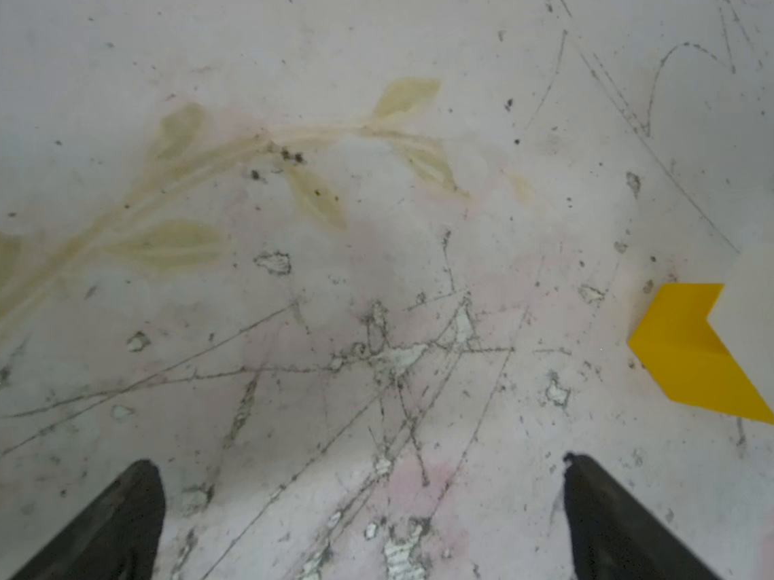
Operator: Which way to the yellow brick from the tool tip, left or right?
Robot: Going by the photo, right.
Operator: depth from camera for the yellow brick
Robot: That's 6.3in.
